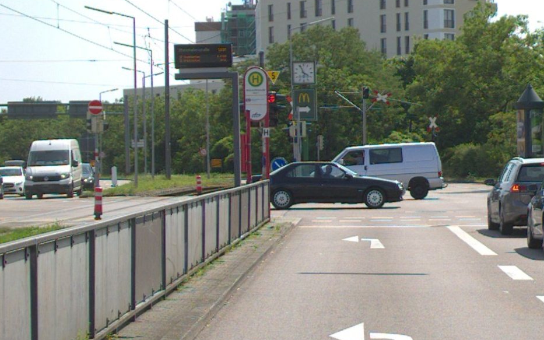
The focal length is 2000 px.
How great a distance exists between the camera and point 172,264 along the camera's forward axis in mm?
18927

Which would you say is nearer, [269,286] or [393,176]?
[269,286]

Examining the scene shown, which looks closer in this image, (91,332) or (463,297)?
(91,332)

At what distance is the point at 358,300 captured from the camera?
20.1 m

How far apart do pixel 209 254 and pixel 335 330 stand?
254 inches

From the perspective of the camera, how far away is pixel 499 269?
24.9 meters

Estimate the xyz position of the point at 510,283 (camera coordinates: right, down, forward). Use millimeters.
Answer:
(2712, 1277, 22626)

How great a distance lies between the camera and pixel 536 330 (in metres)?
16.8

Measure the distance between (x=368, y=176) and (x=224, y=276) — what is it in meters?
35.5

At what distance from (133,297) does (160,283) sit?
1804 millimetres

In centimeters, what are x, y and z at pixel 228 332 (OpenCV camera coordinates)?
(-36, 134, 1665)

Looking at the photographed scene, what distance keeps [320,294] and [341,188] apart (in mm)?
36034

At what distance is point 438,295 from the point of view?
20.8m

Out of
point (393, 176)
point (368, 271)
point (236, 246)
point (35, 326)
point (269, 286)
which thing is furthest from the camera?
point (393, 176)

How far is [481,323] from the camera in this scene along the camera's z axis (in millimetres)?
17544

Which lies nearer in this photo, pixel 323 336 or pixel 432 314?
pixel 323 336

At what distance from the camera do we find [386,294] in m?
20.9

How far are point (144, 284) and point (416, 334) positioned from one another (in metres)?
2.30

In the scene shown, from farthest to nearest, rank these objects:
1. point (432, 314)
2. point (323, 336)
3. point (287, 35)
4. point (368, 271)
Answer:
point (287, 35) → point (368, 271) → point (432, 314) → point (323, 336)

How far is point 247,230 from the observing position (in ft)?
98.2

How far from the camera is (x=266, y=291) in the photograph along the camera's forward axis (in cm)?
2114

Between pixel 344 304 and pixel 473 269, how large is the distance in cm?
570

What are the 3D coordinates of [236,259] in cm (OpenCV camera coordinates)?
(-45, 113, 2539)
